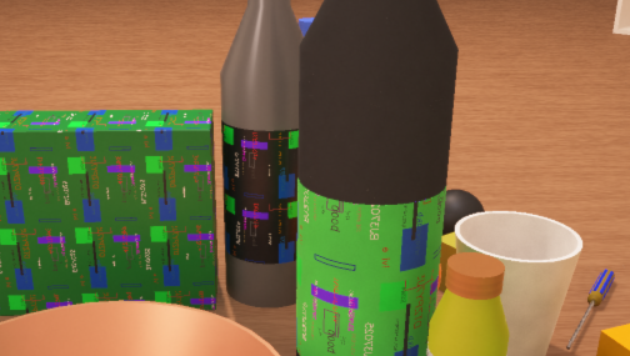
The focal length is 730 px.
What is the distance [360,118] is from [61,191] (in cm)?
27.0

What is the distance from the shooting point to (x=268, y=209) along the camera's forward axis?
0.563 meters

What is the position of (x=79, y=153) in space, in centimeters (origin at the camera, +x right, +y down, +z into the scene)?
(-17.3, -1.8, 53.2)

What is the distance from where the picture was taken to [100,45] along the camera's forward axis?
1.727m

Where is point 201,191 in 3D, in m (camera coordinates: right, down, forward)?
(-0.086, 0.010, 0.551)

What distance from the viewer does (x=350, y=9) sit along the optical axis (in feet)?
1.232

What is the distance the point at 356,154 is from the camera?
15.17 inches

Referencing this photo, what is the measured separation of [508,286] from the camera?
486 millimetres

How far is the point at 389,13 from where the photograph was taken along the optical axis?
0.371m

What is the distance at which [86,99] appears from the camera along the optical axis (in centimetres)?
123.6

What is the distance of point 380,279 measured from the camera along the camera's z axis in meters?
0.409
